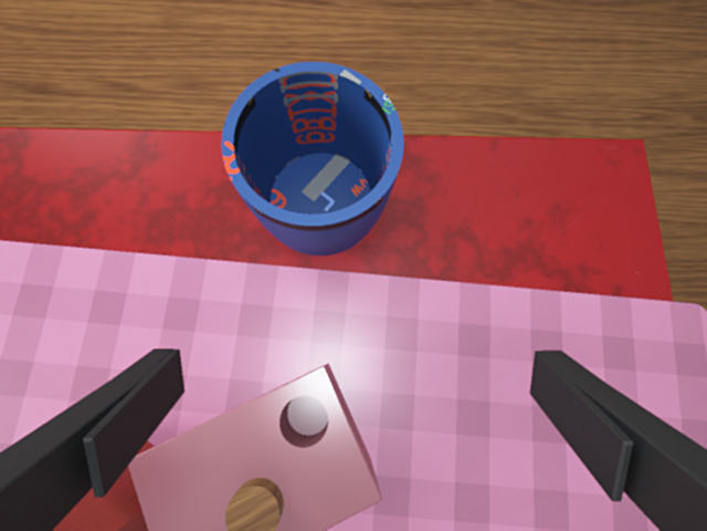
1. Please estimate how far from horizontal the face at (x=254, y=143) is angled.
Approximately 88 degrees
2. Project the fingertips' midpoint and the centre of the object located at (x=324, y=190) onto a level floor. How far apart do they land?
Approximately 0.092 m
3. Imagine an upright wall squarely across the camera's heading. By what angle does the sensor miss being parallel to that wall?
Approximately 77 degrees
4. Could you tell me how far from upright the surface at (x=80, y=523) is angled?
Approximately 0 degrees
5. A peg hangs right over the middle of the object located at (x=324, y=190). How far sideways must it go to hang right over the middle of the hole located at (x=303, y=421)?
Approximately 0.110 m
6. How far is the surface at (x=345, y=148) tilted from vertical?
Approximately 8 degrees
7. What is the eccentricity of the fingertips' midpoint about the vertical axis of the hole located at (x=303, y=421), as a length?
Approximately 0.026 m
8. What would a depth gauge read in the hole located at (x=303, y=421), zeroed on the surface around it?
Approximately 0.022 m
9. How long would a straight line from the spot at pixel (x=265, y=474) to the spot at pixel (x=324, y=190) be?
Approximately 0.144 m
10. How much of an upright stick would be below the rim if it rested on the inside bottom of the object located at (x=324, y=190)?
Approximately 0.062 m
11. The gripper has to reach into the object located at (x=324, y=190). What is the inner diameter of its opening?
Approximately 0.065 m
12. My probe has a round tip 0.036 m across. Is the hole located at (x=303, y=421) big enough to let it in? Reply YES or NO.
NO
